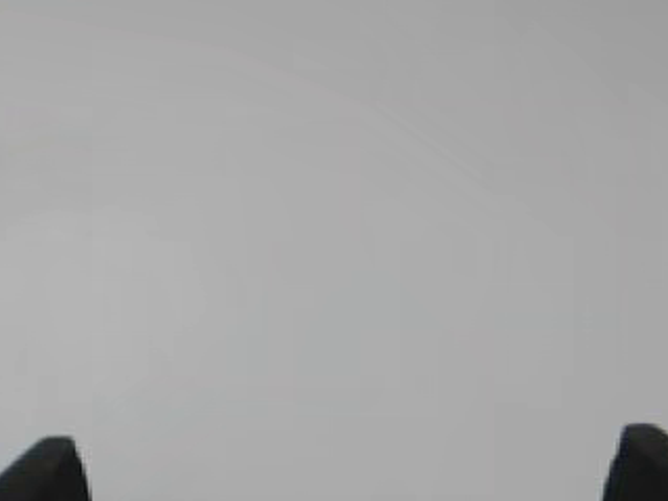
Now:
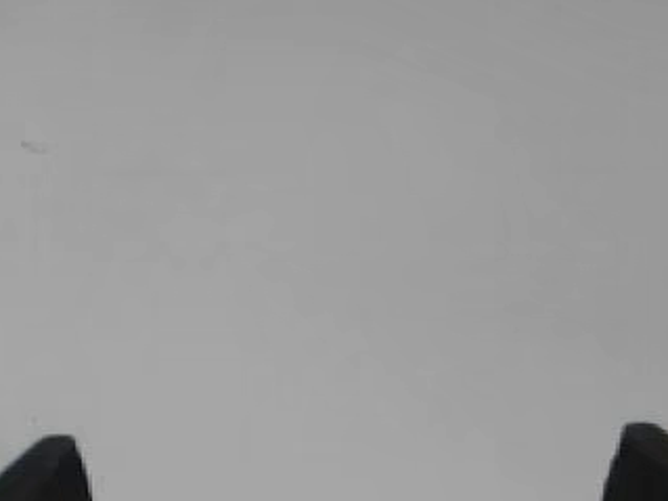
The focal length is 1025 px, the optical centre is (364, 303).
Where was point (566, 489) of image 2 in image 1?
[638, 255]
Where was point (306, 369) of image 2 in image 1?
[347, 91]
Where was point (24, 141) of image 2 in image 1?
out of view
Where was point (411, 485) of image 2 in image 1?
[461, 241]
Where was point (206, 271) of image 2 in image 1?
out of view
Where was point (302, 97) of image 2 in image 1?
out of view
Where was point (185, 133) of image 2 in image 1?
out of view
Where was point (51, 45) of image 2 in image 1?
out of view
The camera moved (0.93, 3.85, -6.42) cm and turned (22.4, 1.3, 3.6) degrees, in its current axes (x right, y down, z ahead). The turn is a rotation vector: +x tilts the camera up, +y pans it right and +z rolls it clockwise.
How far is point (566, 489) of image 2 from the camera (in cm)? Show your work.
Match in image 1: (638, 255)
Lens distortion: small
Corrected for the turn = (638, 255) rotated by (-22.4, -1.3, -3.6) degrees = (637, 651)
Disparity in y = 651 - 489 = 162 px
Pixels from centre = 651 - 303 = 348 px
Depth = (focal length * move down - pixels from centre * move ahead) / disparity = (1025 * 3.85 - 348 * (-6.42)) / 162 = (3946.25 - (-2234.16)) / 162 = 6180.41 / 162 = 38.2 cm
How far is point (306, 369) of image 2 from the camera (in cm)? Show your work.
Match in image 1: (347, 91)
Lens distortion: small
Corrected for the turn = (347, 91) rotated by (-22.4, -1.3, -3.6) degrees = (323, 499)
Disparity in y = 499 - 369 = 130 px
Pixels from centre = 499 - 303 = 196 px
Depth = (focal length * move down - pixels from centre * move ahead) / disparity = (1025 * 3.85 - 196 * (-6.42)) / 130 = (3946.25 - (-1258.32)) / 130 = 5204.57 / 130 = 40.0 cm
